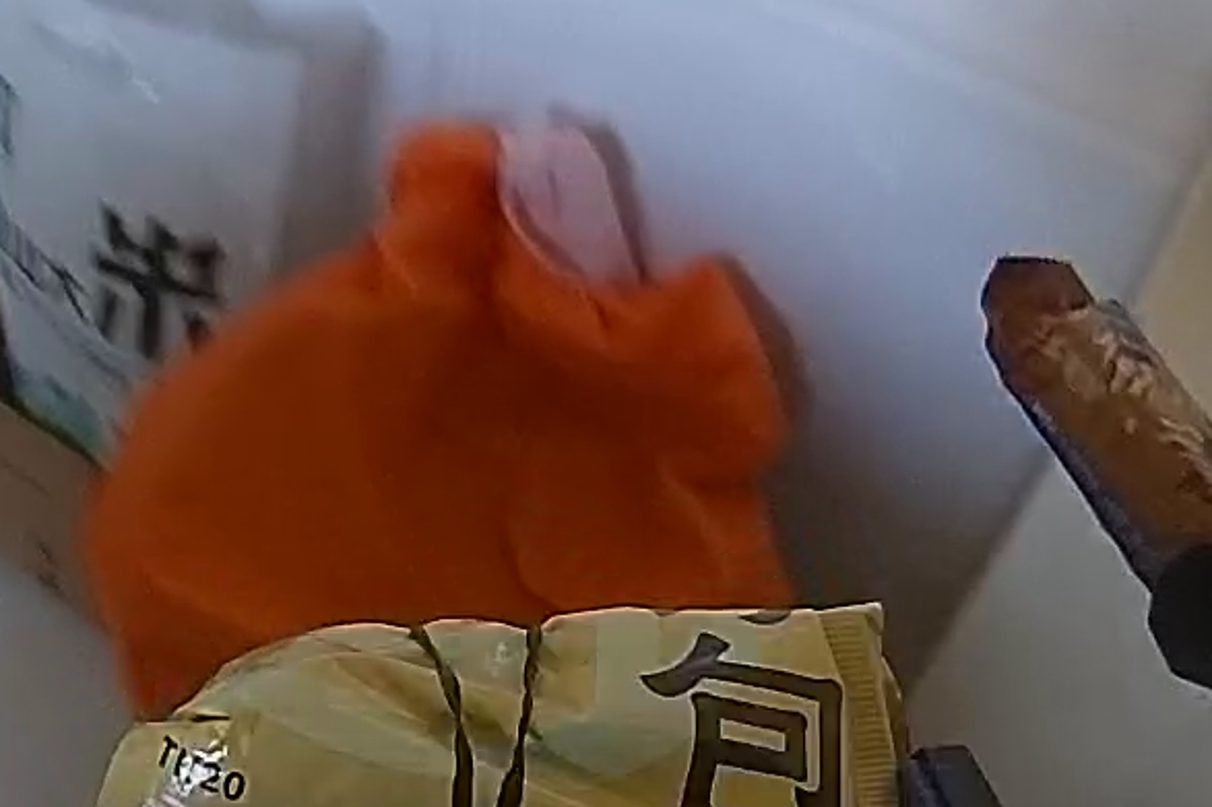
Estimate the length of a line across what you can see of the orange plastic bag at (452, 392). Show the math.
Physical size: about 32.1 cm
Endpoints: (119, 452), (759, 338)
Size in the image = sqrt((759 - 119)^2 + (452 - 338)^2) = 650 px
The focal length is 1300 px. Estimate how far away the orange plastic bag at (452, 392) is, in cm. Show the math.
Distance from the camera = focal length * physical size / size in the image = 1300 * 32.1 / 650 = 64.2 cm
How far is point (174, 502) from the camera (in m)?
0.59
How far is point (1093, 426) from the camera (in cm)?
18.2
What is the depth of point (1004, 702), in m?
0.58
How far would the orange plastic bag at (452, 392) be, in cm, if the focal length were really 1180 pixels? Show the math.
Distance from the camera = focal length * physical size / size in the image = 1180 * 32.1 / 650 = 58.3 cm
